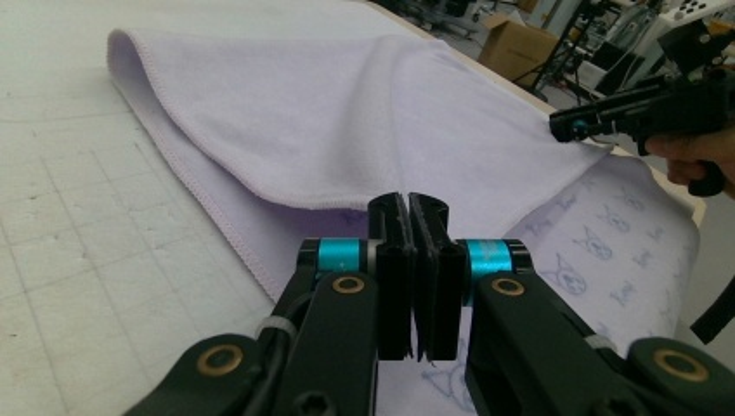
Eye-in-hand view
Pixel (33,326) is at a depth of 120 millimeters.
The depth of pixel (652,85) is 327 millimeters.
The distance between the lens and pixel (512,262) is 81 millimeters.
